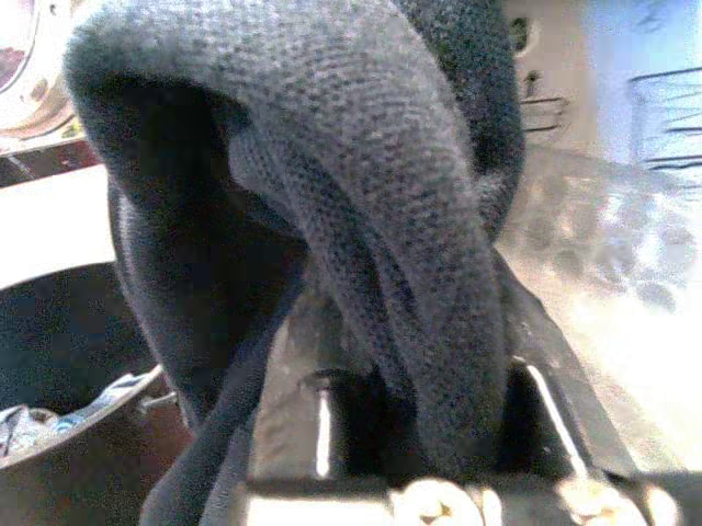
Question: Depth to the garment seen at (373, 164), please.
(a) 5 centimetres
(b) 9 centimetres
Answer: (a)

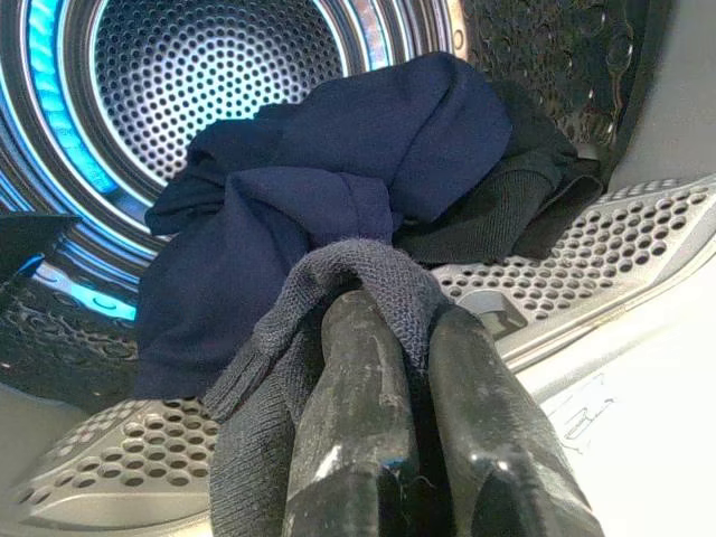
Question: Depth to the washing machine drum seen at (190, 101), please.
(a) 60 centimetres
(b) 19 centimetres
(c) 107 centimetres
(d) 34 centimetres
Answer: (a)

